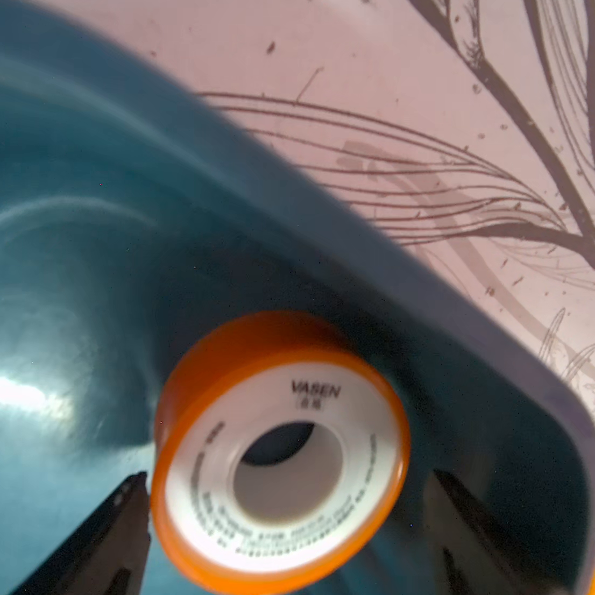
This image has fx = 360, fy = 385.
Q1. What's the distance from my viewpoint to the spool @ (267,530)? Tell me briefly.
A1. Somewhere near 0.096 meters.

Q2. How wide is the spool @ (267,530), so I know how far to open the claw? Tell me briefly.
A2. About 0.065 meters across.

